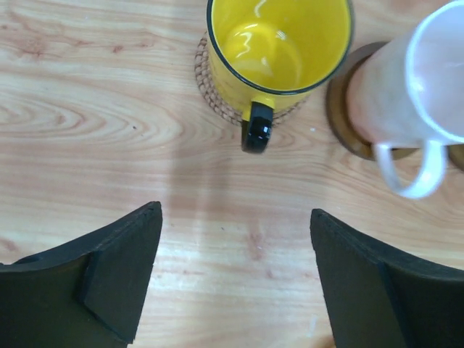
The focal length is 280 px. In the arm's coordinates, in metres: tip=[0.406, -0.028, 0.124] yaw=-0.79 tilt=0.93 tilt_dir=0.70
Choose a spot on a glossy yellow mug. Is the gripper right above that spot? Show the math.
Glossy yellow mug: pixel (274, 50)
Spot straight below the gripper: (224, 202)
Error right in the image ≈ 0.040 m
Error up in the image ≈ 0.136 m
Image right, in the arm's axes = (cos(yaw), sin(yaw)) = (cos(-0.79), sin(-0.79)) = (0.704, -0.710)
Image up, in the arm's axes = (-sin(yaw), cos(yaw)) = (0.710, 0.704)
Move = error right × image right + error up × image up = 0.040 × (0.704, -0.710) + 0.136 × (0.710, 0.704) = (0.125, 0.067) m
Target = tip + move = (0.406, -0.028) + (0.125, 0.067) = (0.531, 0.039) m
Distance to move = √(0.125² + 0.067²) = 0.142 m
Lined up (within 0.02 m)? 0.142 ≥ 0.02, so no
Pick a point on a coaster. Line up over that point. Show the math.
Coaster: pixel (344, 130)
Spot straight below the gripper: (224, 202)
Error right in the image ≈ 0.106 m
Error up in the image ≈ 0.068 m
Image right, in the arm's axes = (cos(yaw), sin(yaw)) = (cos(-0.79), sin(-0.79)) = (0.704, -0.710)
Image up, in the arm's axes = (-sin(yaw), cos(yaw)) = (0.710, 0.704)
Move = error right × image right + error up × image up = 0.106 × (0.704, -0.710) + 0.068 × (0.710, 0.704) = (0.123, -0.027) m
Target = tip + move = (0.406, -0.028) + (0.123, -0.027) = (0.529, -0.055) m
Distance to move = √(0.123² + (-0.027)²) = 0.126 m
Lined up before the move (within 0.02 m)? 0.126 ≥ 0.02, so no
